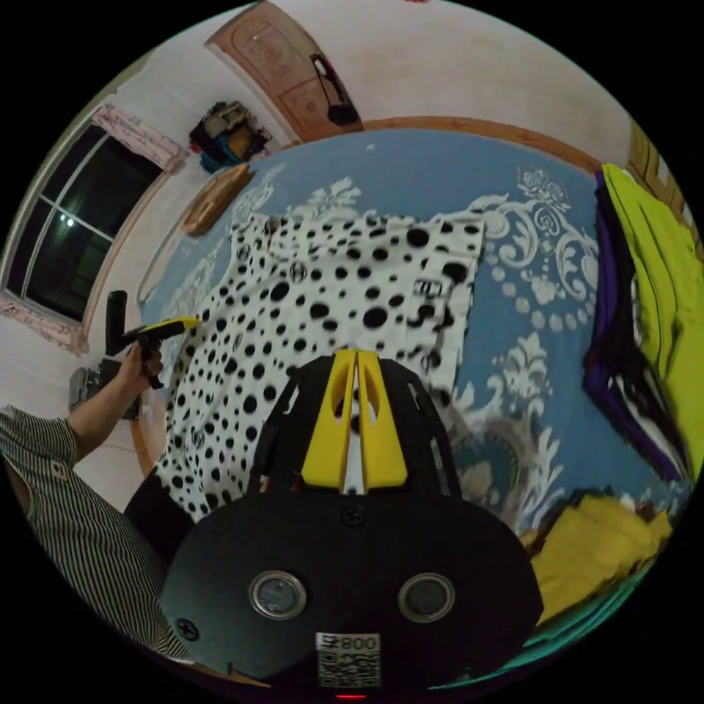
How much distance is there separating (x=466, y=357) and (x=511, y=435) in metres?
0.094

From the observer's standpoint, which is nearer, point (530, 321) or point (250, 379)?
point (530, 321)

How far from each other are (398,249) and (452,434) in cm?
23.6

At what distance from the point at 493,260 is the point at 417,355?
16.0cm

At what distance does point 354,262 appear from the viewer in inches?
10.91

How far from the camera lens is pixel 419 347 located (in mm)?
212

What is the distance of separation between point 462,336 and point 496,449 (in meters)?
0.122

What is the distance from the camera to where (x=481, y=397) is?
181 mm

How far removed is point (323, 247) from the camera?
1.030ft

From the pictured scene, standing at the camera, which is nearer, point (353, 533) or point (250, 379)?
point (353, 533)

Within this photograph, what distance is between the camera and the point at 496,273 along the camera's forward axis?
0.657ft

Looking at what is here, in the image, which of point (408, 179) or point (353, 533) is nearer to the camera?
point (353, 533)

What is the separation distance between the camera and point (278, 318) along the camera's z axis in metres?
0.307

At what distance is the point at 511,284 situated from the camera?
0.191 metres

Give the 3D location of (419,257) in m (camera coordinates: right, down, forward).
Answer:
(0.084, -0.131, 0.238)

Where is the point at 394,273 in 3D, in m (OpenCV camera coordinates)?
(0.053, -0.110, 0.249)

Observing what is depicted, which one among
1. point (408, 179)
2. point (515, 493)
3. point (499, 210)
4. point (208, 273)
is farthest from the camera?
point (208, 273)

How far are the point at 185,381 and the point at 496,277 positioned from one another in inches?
24.05

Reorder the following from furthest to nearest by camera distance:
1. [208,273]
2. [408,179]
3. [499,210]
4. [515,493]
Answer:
1. [208,273]
2. [408,179]
3. [499,210]
4. [515,493]

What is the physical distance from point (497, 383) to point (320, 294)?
25.3 cm

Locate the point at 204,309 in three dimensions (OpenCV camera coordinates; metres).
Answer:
(-0.334, -0.113, 0.381)

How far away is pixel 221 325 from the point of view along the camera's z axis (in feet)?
1.192

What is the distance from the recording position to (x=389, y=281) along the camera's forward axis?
25.1 centimetres
